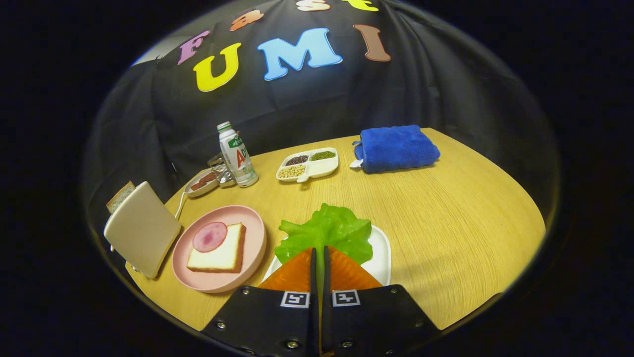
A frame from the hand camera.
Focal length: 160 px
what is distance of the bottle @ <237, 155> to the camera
381 millimetres
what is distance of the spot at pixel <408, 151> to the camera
309 millimetres
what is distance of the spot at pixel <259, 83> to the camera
572 millimetres
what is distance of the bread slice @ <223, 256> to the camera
188 millimetres
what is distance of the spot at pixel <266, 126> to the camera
687 millimetres
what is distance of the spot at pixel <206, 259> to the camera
183 millimetres
